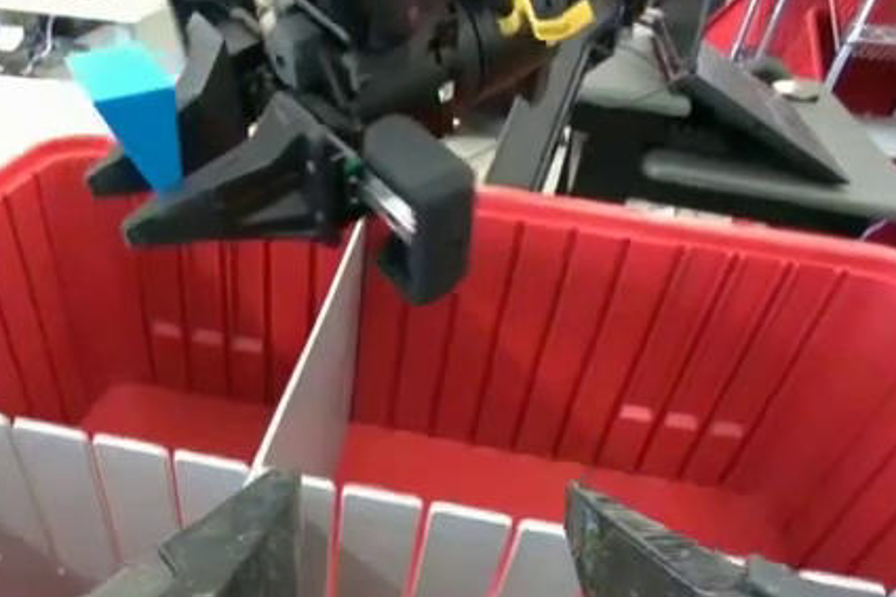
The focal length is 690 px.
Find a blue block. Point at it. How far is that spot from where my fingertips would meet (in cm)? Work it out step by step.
Where the fingertips would meet: pixel (430, 495), depth: about 11.0 cm
Blue block: pixel (119, 72), depth: about 22.4 cm
Ahead = object depth - fingertip depth = 22.4 - 11.0 = 11.4 cm
Right of the fingertips: about -9.2 cm
Down from the fingertips: about -11.9 cm
Total distance = sqrt(ahead^2 + right^2 + down^2) = sqrt(11.4^2 + (-9.2)^2 + (-11.9)^2) = 18.9 cm
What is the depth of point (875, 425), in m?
0.39
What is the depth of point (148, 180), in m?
0.24
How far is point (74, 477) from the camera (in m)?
0.26
